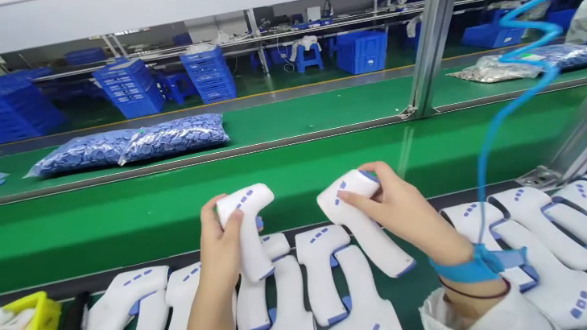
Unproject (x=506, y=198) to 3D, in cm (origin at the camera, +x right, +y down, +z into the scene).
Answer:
(34.7, 6.8, 46.9)

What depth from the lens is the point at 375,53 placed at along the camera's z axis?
10.498ft

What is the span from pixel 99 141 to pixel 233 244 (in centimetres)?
73.6

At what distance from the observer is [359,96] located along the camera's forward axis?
1.008 metres

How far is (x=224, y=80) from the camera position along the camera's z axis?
10.287ft

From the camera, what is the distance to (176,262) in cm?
44.3

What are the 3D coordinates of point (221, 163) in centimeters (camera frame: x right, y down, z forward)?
(-18.0, -0.6, 61.8)

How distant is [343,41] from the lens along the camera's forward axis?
3412 mm

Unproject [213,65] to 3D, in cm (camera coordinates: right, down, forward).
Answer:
(-98.6, -161.5, 276.1)

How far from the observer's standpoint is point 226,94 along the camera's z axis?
10.758 feet

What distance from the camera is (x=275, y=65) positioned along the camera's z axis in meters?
4.316

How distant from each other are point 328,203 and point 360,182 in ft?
0.185

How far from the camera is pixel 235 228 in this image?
1.103 feet

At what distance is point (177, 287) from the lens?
0.407 metres
